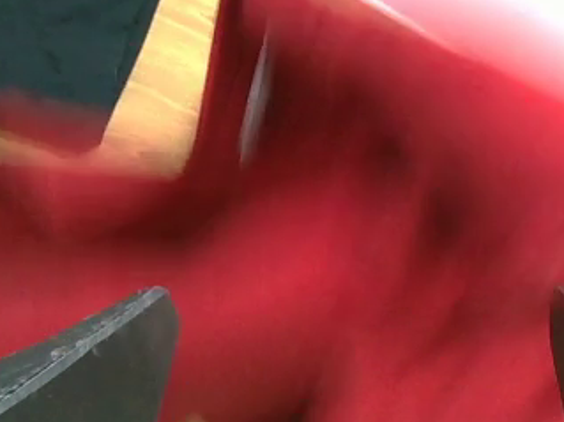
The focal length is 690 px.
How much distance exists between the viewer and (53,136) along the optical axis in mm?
457

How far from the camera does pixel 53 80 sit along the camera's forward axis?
1.533 ft

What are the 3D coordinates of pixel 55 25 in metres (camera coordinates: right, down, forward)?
(-0.149, -0.124, 0.492)

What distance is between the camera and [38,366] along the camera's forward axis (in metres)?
0.104

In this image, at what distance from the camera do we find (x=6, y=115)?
0.448m

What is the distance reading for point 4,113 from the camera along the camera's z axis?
44.8 cm

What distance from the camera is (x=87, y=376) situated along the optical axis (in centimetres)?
11.2

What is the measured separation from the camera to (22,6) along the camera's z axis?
487mm

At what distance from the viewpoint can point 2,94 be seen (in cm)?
44.7

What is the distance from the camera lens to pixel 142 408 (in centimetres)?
13.4

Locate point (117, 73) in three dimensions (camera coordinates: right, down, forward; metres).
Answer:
(-0.110, -0.094, 0.497)
